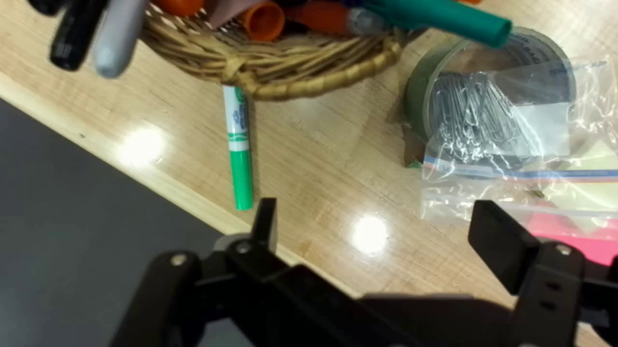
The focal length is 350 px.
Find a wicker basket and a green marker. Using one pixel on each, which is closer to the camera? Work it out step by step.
Wicker basket: pixel (303, 65), depth ≈ 13.1 cm
Green marker: pixel (234, 101), depth ≈ 24.3 cm
Comparison: 13.1 < 24.3
Answer: wicker basket
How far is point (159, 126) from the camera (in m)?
0.269
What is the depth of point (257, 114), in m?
0.259
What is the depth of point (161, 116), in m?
0.266
